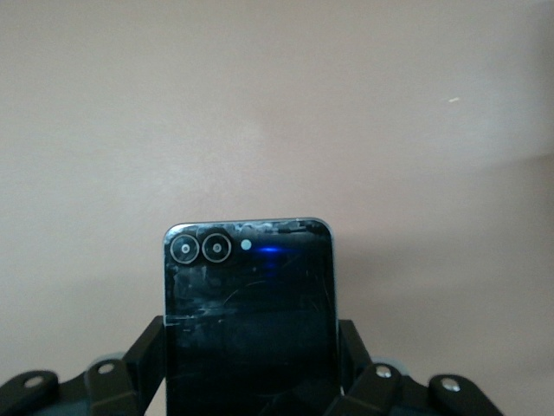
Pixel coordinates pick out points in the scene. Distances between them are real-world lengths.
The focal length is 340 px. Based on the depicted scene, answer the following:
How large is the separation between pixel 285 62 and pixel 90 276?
10.40 inches

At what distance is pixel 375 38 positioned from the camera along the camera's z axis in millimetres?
317

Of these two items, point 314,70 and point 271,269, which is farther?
point 314,70

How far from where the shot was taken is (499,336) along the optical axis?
32.0cm

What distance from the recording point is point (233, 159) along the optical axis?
0.308 m

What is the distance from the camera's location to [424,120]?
1.044 ft

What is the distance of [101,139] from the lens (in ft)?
0.990

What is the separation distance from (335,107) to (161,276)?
0.223 meters

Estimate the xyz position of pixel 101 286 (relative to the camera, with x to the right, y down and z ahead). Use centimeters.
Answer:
(-16.0, 7.0, 30.0)

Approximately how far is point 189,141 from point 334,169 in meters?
0.136

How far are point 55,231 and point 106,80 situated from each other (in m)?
0.145

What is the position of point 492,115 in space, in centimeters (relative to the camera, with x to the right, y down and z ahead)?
(20.7, -9.1, 32.2)

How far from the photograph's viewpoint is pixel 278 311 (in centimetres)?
14.4

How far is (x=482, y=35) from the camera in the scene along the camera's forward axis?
0.323 metres

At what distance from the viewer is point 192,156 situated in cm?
30.6

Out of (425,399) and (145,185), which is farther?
(145,185)

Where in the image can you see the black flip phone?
(249, 316)

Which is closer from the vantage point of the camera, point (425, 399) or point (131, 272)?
point (425, 399)
